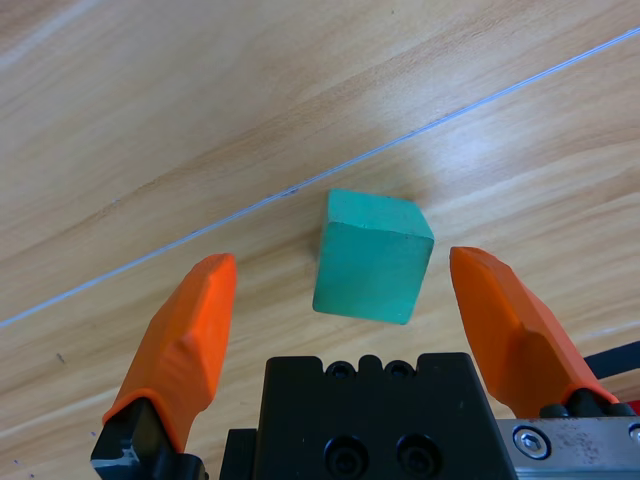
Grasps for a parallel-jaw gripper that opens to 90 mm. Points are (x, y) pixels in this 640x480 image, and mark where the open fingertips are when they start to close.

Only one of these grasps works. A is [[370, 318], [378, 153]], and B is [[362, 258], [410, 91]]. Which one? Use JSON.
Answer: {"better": "A", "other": "finger_hits_object"}

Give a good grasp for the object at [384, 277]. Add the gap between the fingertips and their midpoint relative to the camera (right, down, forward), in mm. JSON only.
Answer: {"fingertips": [[294, 232], [434, 253]], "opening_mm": 64, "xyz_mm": [21, 0, 178]}

